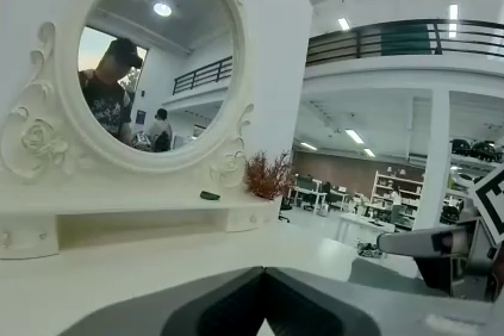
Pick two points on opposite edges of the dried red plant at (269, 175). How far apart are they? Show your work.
Real size ≈ 17.2 cm
Edges: (246, 175), (292, 175)
Size in the image = 292 − 246 = 46 px
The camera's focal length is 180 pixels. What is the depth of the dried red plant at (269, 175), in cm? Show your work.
Distance = focal length × real size / size in the image = 180 × 17.2 / 46 = 67.3 cm
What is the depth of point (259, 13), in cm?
54.5
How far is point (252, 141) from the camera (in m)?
0.645
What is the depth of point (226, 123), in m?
0.537
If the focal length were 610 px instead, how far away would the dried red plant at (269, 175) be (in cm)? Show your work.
Distance = focal length × real size / size in the image = 610 × 17.2 / 46 = 228.1 cm
